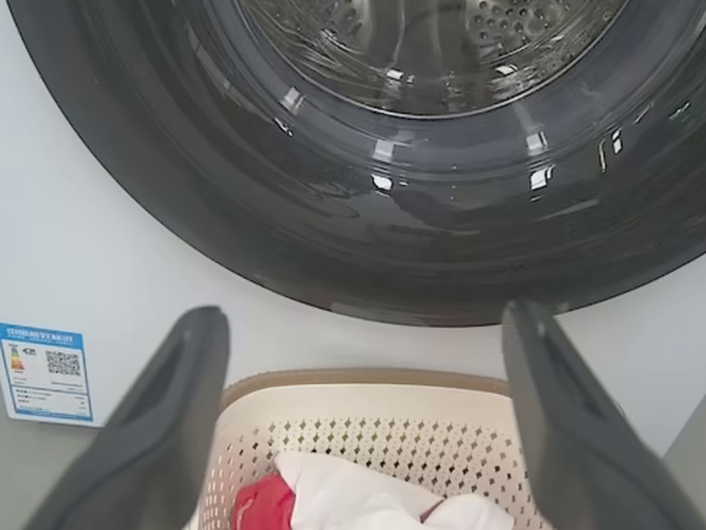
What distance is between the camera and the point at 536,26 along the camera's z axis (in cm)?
45.8

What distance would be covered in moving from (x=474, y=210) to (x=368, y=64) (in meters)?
0.124

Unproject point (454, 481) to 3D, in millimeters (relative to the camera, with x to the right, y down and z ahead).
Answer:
(92, 195, 631)

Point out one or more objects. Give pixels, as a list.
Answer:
- door (91, 67)

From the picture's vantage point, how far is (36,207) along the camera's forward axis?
0.506 metres

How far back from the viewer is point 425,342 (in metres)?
0.582

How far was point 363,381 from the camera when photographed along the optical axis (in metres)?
0.583

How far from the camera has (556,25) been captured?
0.456 meters

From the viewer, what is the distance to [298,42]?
45.8 cm

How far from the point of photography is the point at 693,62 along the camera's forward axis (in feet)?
1.436

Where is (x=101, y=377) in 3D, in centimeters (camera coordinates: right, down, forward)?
(-21.3, 9.6, 60.0)

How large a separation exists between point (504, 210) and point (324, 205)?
127mm

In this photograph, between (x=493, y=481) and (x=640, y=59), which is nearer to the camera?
(x=640, y=59)

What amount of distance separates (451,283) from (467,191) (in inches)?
2.62

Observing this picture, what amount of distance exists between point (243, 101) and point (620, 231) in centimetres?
26.8

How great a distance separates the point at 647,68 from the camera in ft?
1.480
